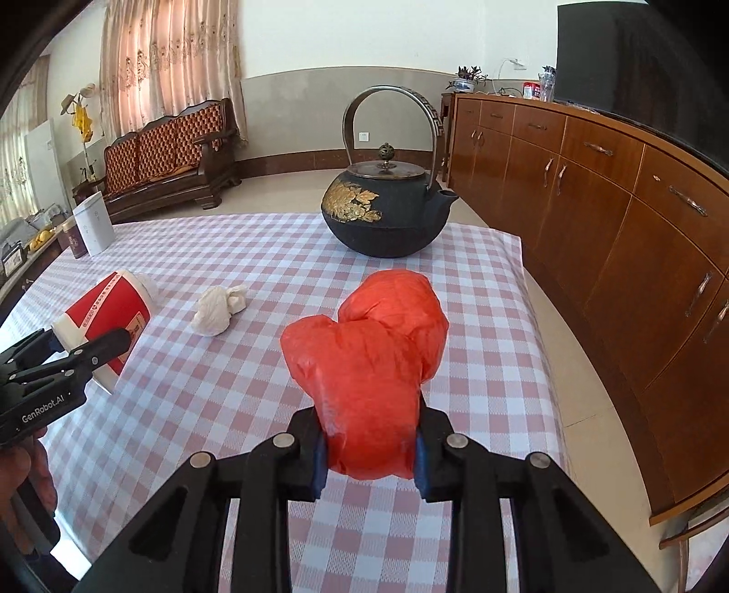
Operator: distance from camera to the point at (391, 110)?
Robot: about 190.3 centimeters
Operator: distance from camera to the point at (169, 302)?
Robot: about 26.4 centimeters
Operator: distance from camera to the point at (220, 374)?
Robot: about 19.7 centimeters
Operator: distance from camera to the point at (215, 466)?
Robot: about 6.3 centimeters
Operator: distance from camera to the point at (400, 538)?
Robot: about 11.5 centimeters
